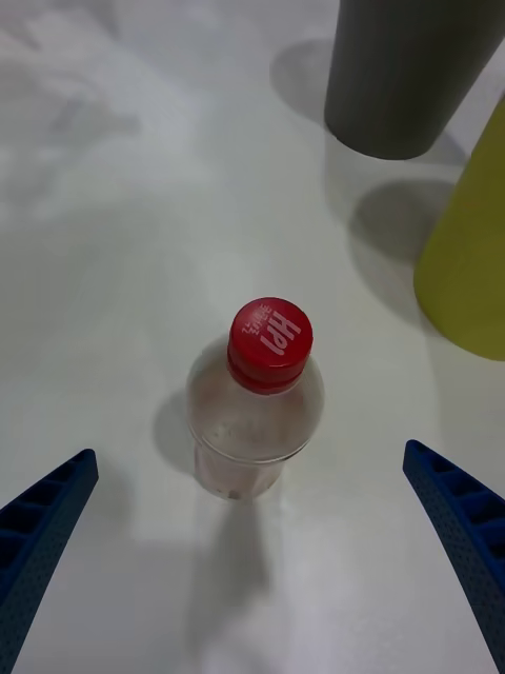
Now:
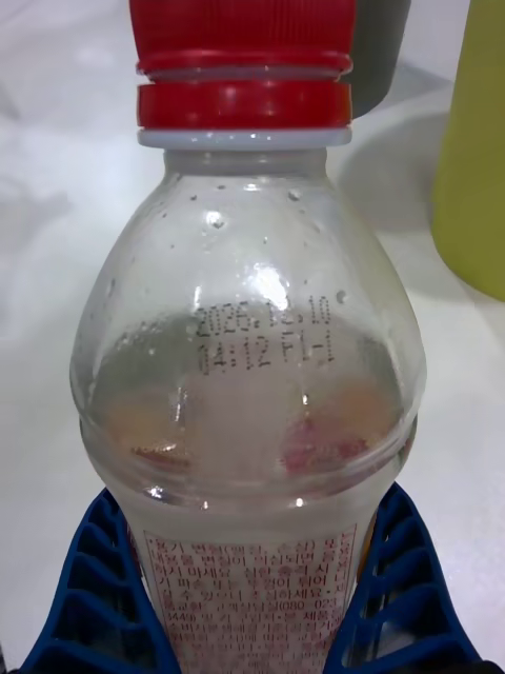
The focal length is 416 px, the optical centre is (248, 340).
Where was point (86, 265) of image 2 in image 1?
[135, 180]
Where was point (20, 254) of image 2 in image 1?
[82, 148]
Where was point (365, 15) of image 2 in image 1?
[430, 84]
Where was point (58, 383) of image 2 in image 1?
[78, 260]
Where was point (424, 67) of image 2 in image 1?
[461, 146]
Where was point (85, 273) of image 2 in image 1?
[132, 186]
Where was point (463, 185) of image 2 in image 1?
[447, 233]
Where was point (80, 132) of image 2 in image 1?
[168, 73]
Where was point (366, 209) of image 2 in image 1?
[373, 230]
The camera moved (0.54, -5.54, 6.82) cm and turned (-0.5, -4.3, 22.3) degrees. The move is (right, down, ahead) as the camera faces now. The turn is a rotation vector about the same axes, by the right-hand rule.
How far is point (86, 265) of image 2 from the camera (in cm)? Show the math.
Match in image 1: (135, 180)
Lens distortion: small
Without the rotation = (135, 180) rotated by (0.5, 4.3, -22.3) degrees = (115, 227)
Disparity in y = 227 - 265 = -38 px
Pixels from centre = 227 - 340 = -113 px
Depth = (focal length * move down - pixels from centre * move ahead) / disparity = (416 * (-5.54) - (-113) * 6.82) / (-38) = (-2304.64 - (-770.66)) / (-38) = -1533.98 / (-38) = 40.4 cm
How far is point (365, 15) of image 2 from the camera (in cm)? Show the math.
Match in image 1: (430, 84)
Lens distortion: too large to triangulate
Estimated depth ~ 34.7 cm
